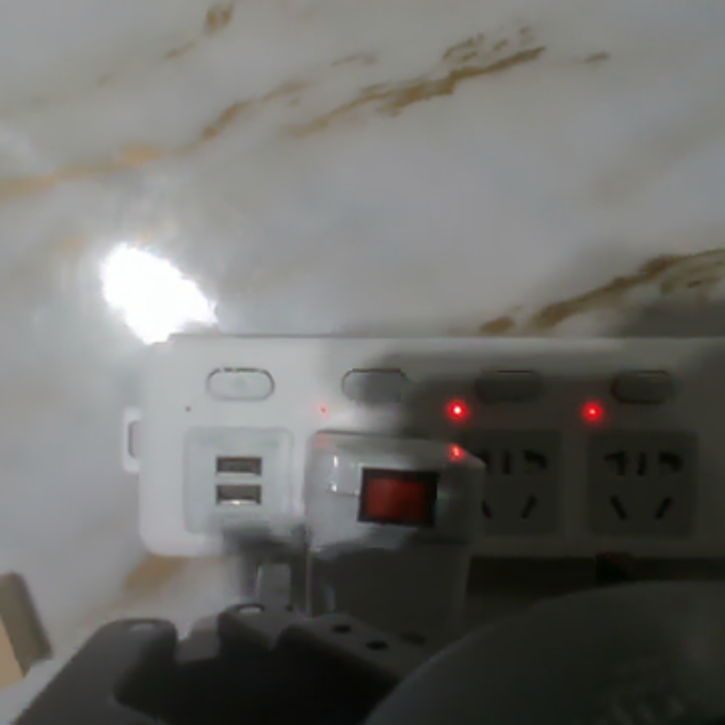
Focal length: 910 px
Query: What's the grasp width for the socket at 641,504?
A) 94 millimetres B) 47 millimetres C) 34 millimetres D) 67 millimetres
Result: C
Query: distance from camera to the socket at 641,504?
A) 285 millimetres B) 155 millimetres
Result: A
